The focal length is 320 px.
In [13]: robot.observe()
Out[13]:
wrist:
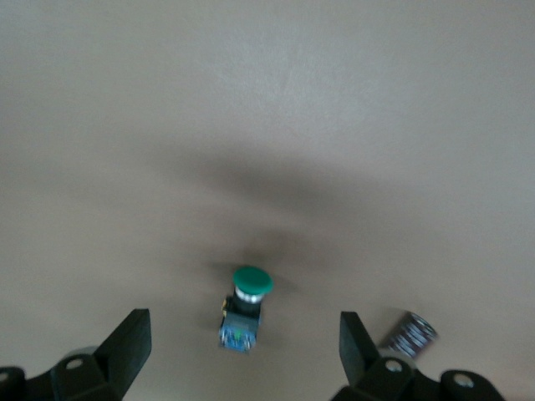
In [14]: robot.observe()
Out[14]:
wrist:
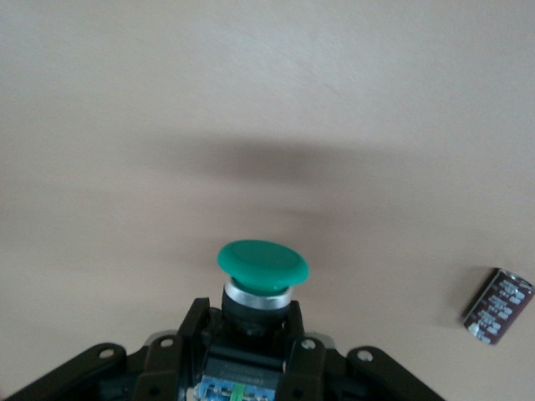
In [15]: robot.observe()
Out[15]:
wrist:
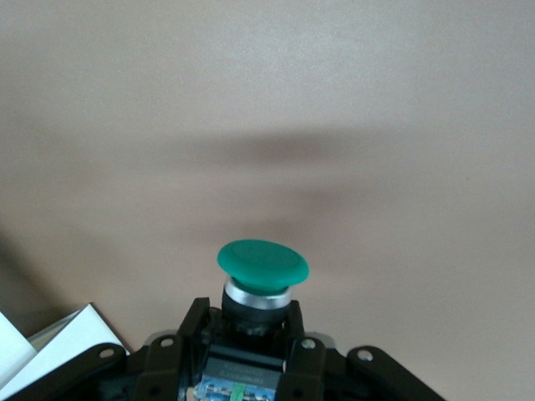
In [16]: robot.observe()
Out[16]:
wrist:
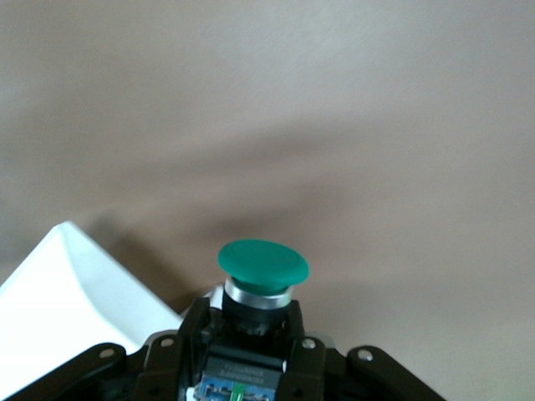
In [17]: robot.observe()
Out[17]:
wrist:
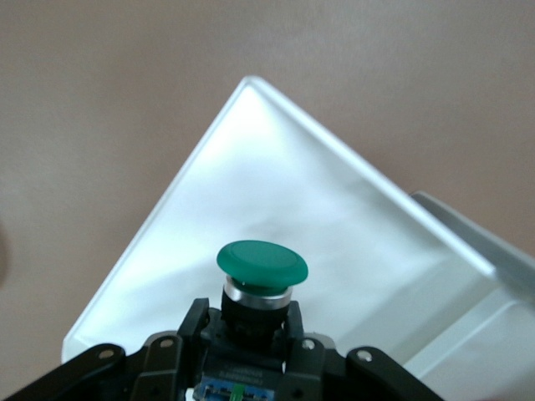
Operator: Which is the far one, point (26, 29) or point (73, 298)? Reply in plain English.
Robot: For point (26, 29) versus point (73, 298), the deeper object is point (73, 298).
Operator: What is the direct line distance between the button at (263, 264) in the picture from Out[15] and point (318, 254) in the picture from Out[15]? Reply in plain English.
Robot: The vector from the button at (263, 264) in the picture from Out[15] to point (318, 254) in the picture from Out[15] has a length of 224 mm.
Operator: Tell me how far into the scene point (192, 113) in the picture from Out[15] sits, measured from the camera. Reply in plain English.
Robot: Looking through the camera, point (192, 113) in the picture from Out[15] is about 317 mm away.
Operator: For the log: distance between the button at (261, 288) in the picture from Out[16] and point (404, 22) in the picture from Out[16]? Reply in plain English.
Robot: Between the button at (261, 288) in the picture from Out[16] and point (404, 22) in the picture from Out[16], the distance is 280 mm.
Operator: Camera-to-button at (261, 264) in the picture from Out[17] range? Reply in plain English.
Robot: Judging by eye, the button at (261, 264) in the picture from Out[17] is 135 mm from the camera.
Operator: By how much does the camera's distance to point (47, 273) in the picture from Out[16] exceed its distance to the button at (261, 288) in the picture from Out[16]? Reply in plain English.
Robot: Point (47, 273) in the picture from Out[16] sits deeper in the scene than the button at (261, 288) in the picture from Out[16], by 152 mm.
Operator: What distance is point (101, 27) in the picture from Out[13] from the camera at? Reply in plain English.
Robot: From the lens, point (101, 27) in the picture from Out[13] is about 278 mm away.
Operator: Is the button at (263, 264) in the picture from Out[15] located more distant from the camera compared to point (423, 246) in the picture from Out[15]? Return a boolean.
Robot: false
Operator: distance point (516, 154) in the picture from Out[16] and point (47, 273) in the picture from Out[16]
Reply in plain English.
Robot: The estimated distance from point (47, 273) in the picture from Out[16] to point (516, 154) in the picture from Out[16] is 457 mm.
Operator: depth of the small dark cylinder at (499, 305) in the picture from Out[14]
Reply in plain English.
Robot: Seen from the camera, the small dark cylinder at (499, 305) in the picture from Out[14] lies at a depth of 272 mm.
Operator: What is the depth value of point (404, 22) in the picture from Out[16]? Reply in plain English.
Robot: Point (404, 22) in the picture from Out[16] lies at roughly 288 mm from the camera.
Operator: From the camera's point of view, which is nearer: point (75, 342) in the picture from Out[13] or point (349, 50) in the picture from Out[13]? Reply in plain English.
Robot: Weighing point (75, 342) in the picture from Out[13] against point (349, 50) in the picture from Out[13] for camera distance, the nearer is point (349, 50) in the picture from Out[13].
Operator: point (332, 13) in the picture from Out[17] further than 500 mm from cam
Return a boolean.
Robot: false
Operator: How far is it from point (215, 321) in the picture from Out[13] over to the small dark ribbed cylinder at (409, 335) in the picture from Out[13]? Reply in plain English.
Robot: The distance from point (215, 321) in the picture from Out[13] to the small dark ribbed cylinder at (409, 335) in the picture from Out[13] is 195 mm.
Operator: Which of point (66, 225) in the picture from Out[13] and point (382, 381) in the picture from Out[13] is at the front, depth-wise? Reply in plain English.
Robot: Looking at point (66, 225) in the picture from Out[13] and point (382, 381) in the picture from Out[13], what sits nearer the lens is point (382, 381) in the picture from Out[13].
